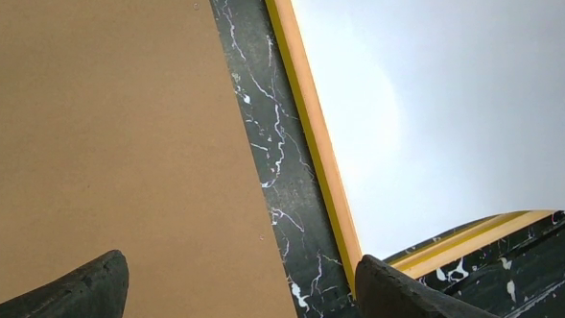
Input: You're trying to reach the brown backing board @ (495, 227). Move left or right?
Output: Should be right.
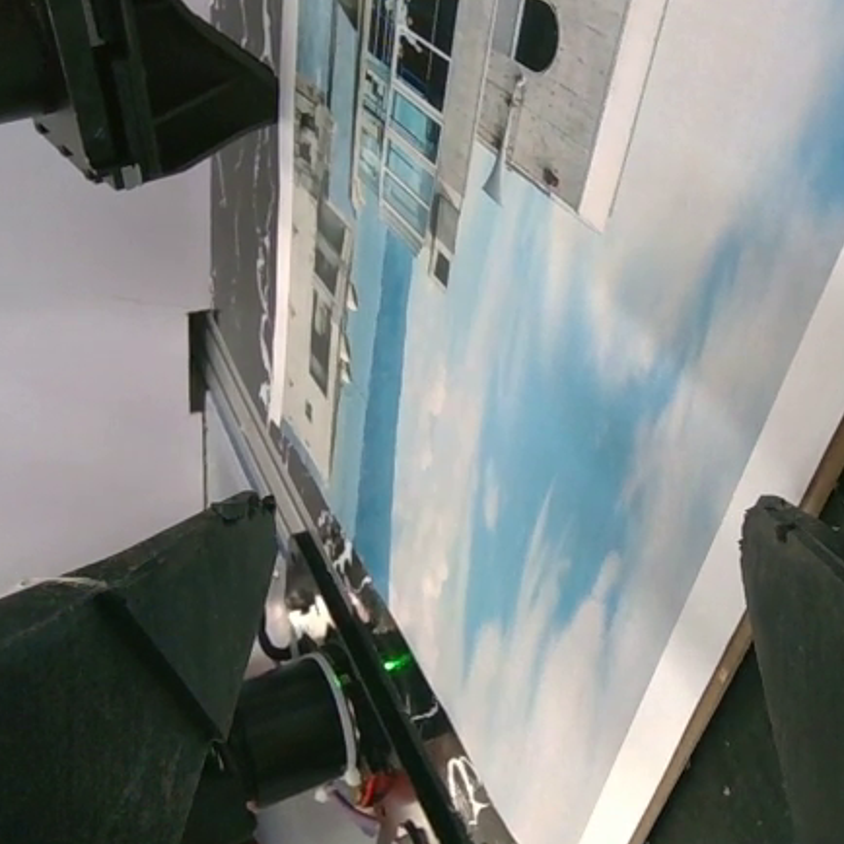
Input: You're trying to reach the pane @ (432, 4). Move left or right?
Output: Should be left.
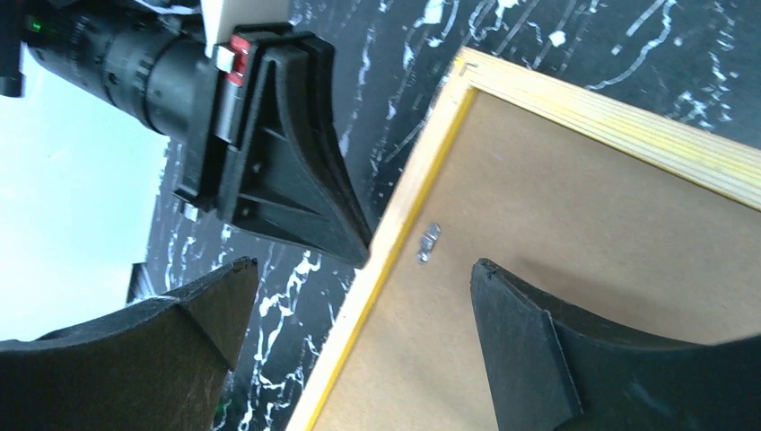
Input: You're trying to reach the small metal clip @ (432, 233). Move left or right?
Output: Should be right.
